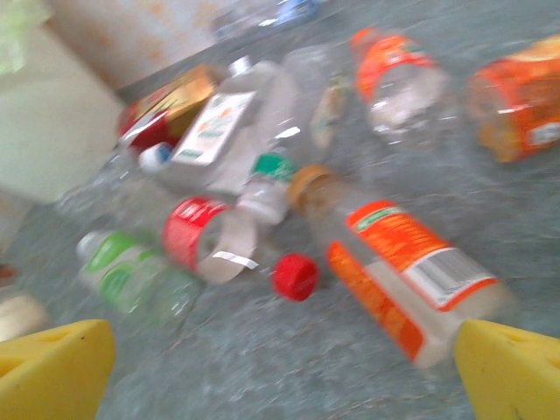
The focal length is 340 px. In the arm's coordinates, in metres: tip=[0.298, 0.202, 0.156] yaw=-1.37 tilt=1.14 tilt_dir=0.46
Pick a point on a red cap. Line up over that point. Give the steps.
Red cap: at (296, 271)
Going straight down, the gripper lands at: (407, 393)
Gap right in the image ≈ -0.045 m
Gap up in the image ≈ 0.066 m
Image right, in the arm's axes = (cos(yaw), sin(yaw)) = (cos(-1.37), sin(-1.37)) = (0.199, -0.980)
Image up, in the arm's axes = (-sin(yaw), cos(yaw)) = (0.980, 0.199)
Move = gap right · image right + gap up · image up = -0.045 · (0.199, -0.980) + 0.066 · (0.980, 0.199) = (0.056, 0.057) m
Target = tip + move = (0.298, 0.202) + (0.056, 0.057) = (0.354, 0.259) m
Distance to move = √(0.056² + 0.057²) = 0.080 m
Already lined up (within 0.02 m)? 0.080 ≥ 0.02, so no
